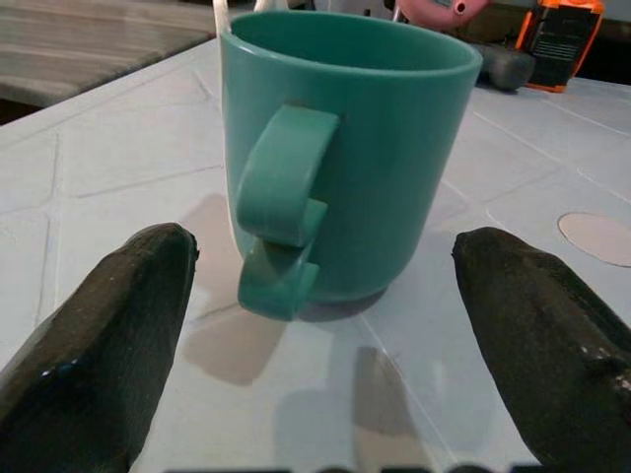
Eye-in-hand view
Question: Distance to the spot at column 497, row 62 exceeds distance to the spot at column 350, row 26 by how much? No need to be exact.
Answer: Behind the spot at column 350, row 26, at a greater camera distance, sits the spot at column 497, row 62, by 9 inches.

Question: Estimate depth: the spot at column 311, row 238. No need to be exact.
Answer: Relative to the camera, the spot at column 311, row 238 sits at a depth of 4 inches.

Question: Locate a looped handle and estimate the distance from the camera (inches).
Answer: column 286, row 177, 3 inches

